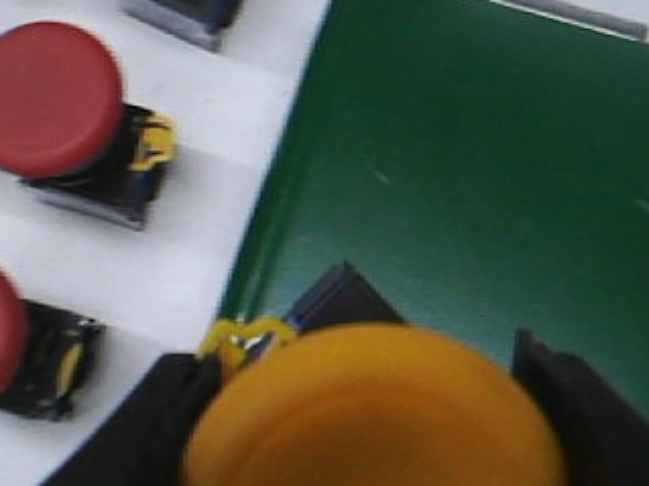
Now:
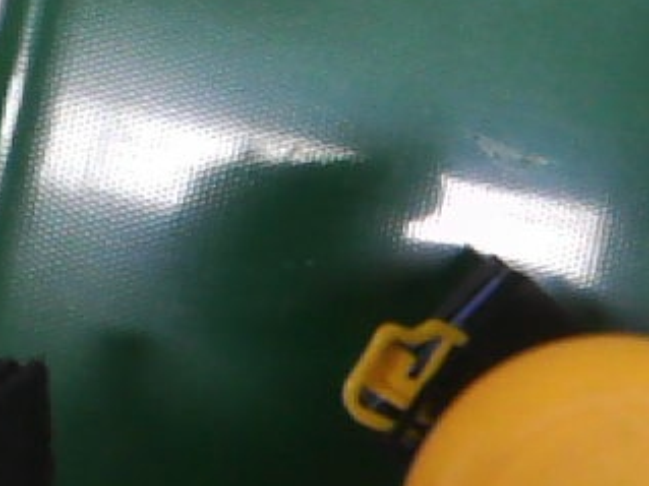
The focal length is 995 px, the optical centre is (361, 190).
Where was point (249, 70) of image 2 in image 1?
[444, 180]
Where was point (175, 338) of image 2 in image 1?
hidden
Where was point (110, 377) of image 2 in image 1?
hidden
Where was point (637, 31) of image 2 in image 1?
out of view
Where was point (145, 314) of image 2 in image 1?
hidden
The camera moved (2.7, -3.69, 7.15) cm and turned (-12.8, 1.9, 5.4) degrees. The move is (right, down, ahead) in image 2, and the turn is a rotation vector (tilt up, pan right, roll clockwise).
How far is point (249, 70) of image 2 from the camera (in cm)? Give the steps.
Match in image 1: (444, 180)
Lens distortion: small
Without the rotation = (444, 180) rotated by (12.8, -1.9, -5.4) degrees = (401, -53)
Parallax in x = 401 − 249 = 152 px
Pixels from centre = 401 − 361 = 40 px
Depth = (focal length × move right − pixels from centre × move ahead) ÷ parallax = (995 × 2.7 − 40 × 7.15) ÷ 152 = (2686.5 − 286) ÷ 152 = 2400.5 ÷ 152 = 15.8 cm
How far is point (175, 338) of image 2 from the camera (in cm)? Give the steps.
Match in image 1: hidden, so can't triangulate
Depth ≈ 15.6 cm
